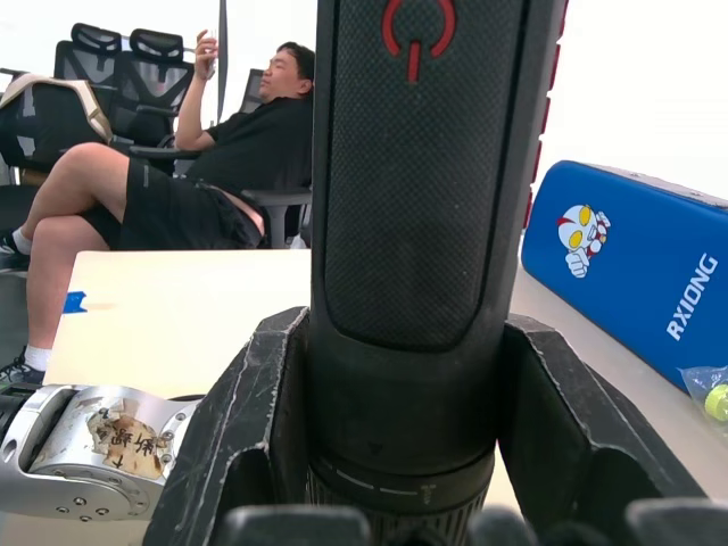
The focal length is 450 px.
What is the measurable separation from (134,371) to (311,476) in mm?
346

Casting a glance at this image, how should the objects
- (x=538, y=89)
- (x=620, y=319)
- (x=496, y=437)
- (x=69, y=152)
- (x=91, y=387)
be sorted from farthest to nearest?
(x=69, y=152), (x=620, y=319), (x=91, y=387), (x=496, y=437), (x=538, y=89)

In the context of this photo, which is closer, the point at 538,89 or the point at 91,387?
the point at 538,89

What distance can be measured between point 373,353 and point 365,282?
11mm

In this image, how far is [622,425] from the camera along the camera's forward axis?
0.191 ft

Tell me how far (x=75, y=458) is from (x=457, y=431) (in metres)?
0.19

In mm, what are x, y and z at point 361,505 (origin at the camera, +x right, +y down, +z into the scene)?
(-1, 40, 76)

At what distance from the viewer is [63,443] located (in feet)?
0.64

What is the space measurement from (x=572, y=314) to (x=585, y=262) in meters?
0.07

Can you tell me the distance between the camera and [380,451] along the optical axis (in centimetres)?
7.3

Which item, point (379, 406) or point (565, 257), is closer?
point (379, 406)

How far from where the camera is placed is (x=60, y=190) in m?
1.19

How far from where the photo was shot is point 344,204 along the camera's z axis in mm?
63

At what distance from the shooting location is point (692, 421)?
428 mm

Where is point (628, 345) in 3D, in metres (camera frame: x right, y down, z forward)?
(0.315, 0.092, 0.533)

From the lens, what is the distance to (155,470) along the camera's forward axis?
198mm

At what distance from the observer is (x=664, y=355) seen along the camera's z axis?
49.0 centimetres
